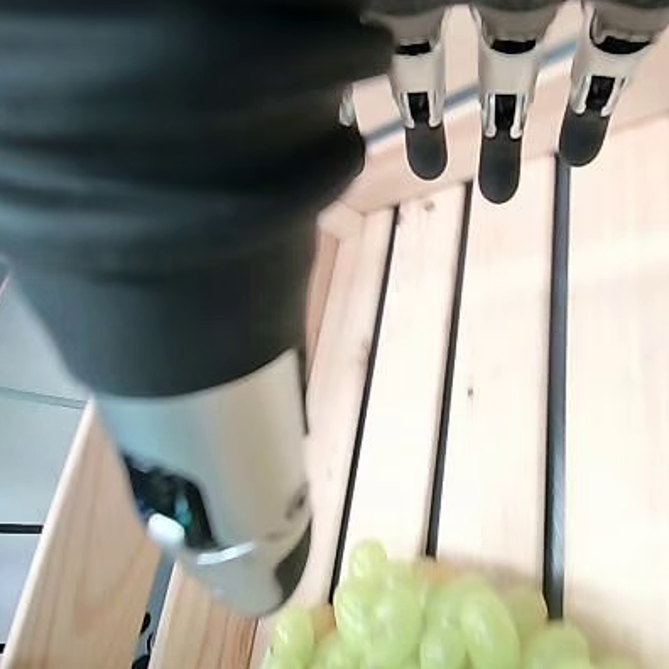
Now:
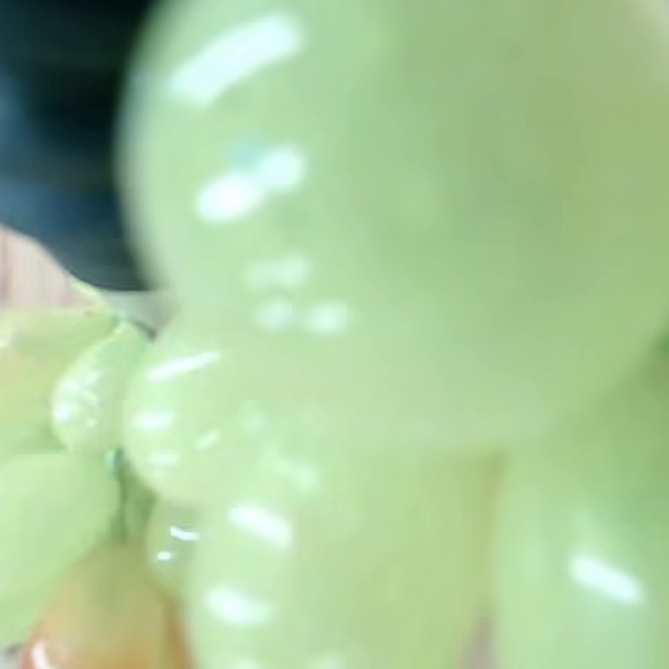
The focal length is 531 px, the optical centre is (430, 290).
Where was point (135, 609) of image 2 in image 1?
out of view
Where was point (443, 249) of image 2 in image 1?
out of view
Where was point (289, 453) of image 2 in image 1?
out of view
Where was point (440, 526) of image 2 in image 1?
out of view
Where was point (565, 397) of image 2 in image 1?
out of view
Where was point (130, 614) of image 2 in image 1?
out of view
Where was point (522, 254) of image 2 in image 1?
out of view
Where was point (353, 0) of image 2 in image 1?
out of view
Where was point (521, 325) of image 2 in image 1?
out of view
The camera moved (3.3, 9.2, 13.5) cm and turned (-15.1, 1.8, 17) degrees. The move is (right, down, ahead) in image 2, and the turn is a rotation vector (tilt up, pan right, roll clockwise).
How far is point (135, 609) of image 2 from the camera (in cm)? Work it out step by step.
Match in image 1: out of view, so can't triangulate
Estimated depth: about 8.7 cm
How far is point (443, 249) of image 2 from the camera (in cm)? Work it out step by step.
Match in image 1: out of view, so can't triangulate
Estimated depth: about 4.8 cm
